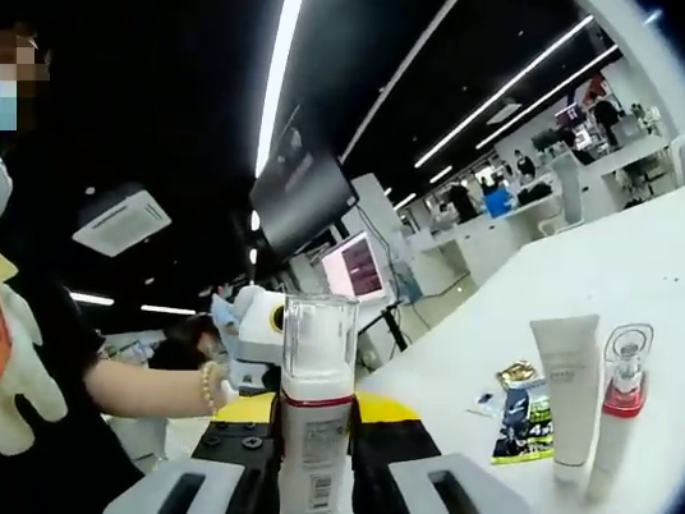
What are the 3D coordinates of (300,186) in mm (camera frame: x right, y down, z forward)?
(-131, -232, 854)

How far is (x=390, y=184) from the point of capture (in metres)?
5.376

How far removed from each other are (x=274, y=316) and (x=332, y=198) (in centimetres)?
57.7

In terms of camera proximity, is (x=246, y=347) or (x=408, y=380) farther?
(x=408, y=380)

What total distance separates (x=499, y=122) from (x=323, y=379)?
18.741 ft

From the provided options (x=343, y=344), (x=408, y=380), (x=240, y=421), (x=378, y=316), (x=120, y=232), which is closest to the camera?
(x=240, y=421)

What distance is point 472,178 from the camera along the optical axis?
15.995ft

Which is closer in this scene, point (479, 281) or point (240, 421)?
point (240, 421)

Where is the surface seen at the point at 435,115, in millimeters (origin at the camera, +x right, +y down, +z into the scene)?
(1544, -2311, 3821)

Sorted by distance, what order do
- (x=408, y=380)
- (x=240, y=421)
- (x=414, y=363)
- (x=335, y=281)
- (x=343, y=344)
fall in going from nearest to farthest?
1. (x=240, y=421)
2. (x=343, y=344)
3. (x=408, y=380)
4. (x=414, y=363)
5. (x=335, y=281)

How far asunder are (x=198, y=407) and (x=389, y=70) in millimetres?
3295

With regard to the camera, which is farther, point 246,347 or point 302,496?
point 246,347

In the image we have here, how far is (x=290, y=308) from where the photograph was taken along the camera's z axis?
0.097m

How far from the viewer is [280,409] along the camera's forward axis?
0.095 m

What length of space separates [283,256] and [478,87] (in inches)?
168.57

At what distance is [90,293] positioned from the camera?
295.4cm

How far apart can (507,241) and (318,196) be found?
2277 mm

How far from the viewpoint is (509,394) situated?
0.317 metres

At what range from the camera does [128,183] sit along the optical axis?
2.018 meters

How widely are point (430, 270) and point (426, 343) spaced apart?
315.6cm

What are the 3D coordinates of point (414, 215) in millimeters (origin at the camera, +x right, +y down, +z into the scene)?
(1495, -867, 5436)

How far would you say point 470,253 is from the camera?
9.259ft

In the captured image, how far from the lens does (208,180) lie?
2798 millimetres
